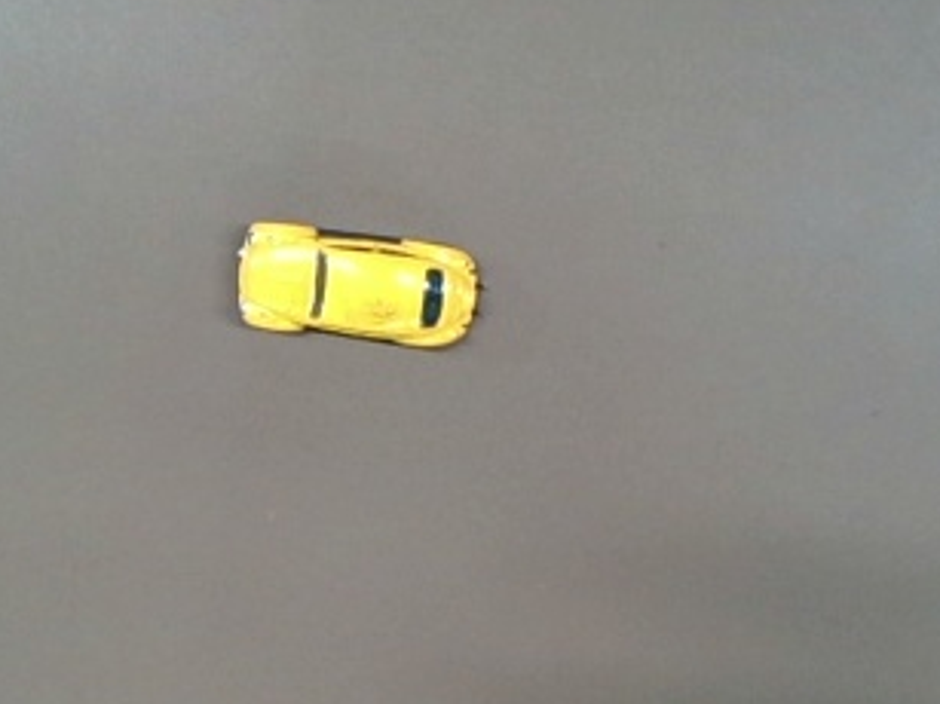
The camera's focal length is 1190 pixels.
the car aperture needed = 4.4 cm
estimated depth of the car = 51.7 cm
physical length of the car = 10.9 cm
